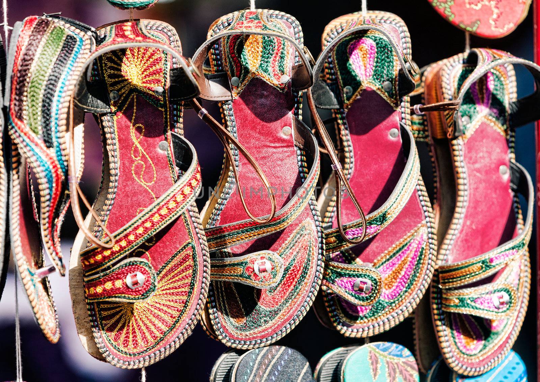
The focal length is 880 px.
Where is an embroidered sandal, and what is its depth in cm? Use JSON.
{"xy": [137, 201], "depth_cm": 64.1}
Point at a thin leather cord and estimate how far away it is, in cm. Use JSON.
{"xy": [337, 174], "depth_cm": 67.0}
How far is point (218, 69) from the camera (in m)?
0.688
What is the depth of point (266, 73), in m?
0.687
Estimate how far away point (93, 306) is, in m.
0.635
